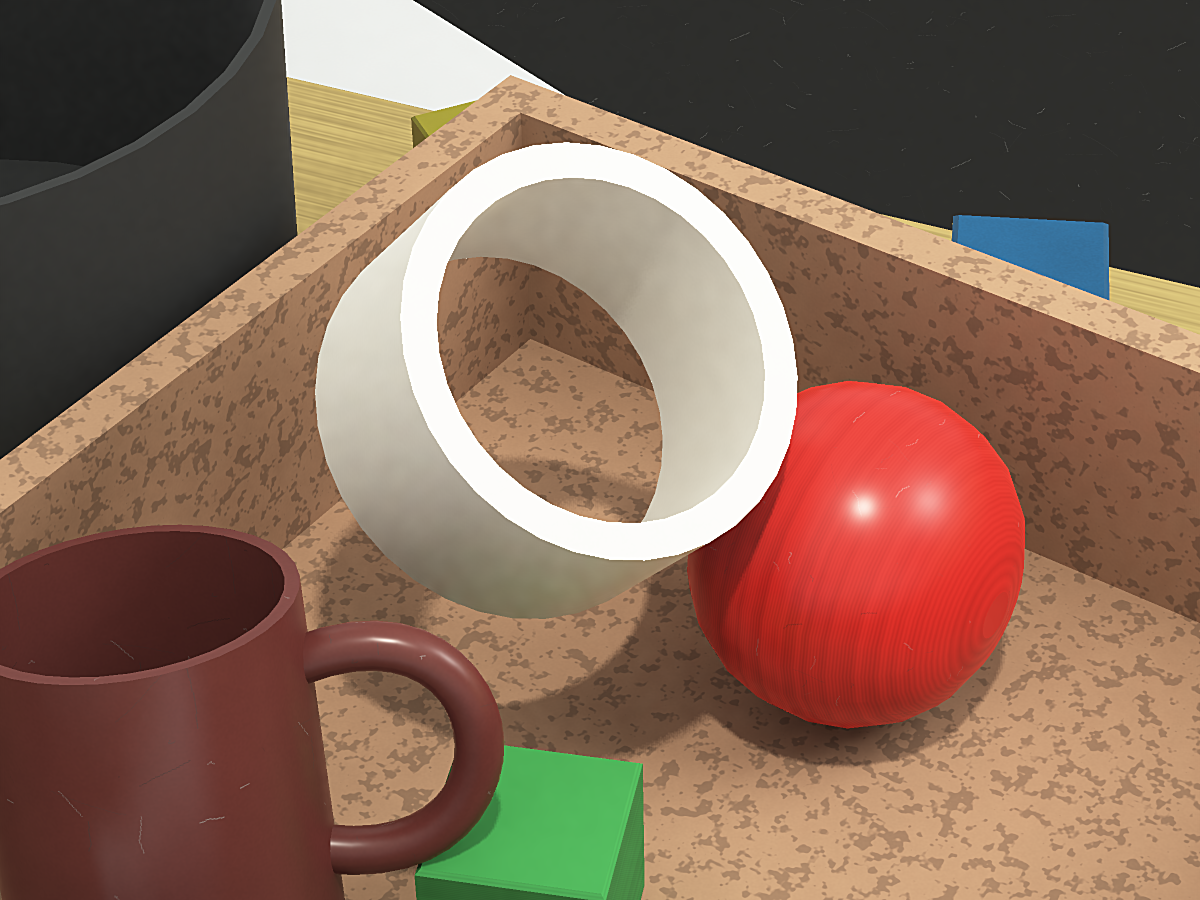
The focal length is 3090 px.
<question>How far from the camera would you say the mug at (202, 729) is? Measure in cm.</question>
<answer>58.3</answer>
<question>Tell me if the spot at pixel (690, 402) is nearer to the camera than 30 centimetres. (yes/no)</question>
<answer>No.</answer>
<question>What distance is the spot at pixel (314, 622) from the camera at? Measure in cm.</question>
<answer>74.1</answer>
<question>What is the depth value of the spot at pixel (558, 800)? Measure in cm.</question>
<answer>63.9</answer>
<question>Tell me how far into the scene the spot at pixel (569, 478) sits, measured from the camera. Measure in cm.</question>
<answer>78.1</answer>
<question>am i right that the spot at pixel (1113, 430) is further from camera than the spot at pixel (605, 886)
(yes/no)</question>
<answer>Yes.</answer>
